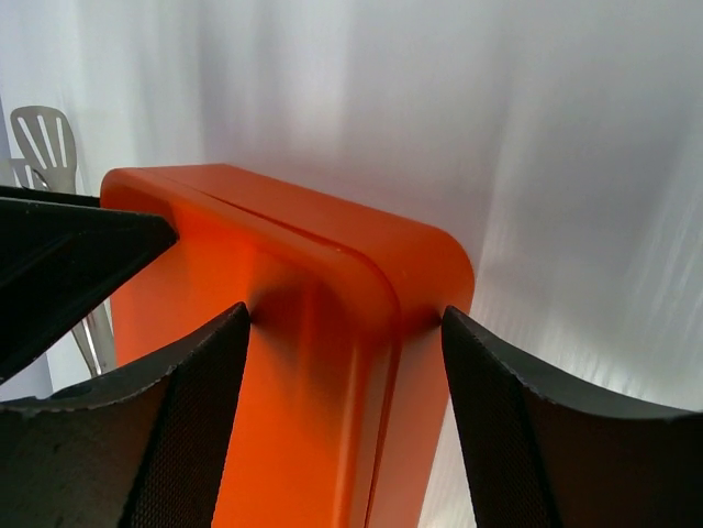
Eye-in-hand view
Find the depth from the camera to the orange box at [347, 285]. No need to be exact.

0.12 meters

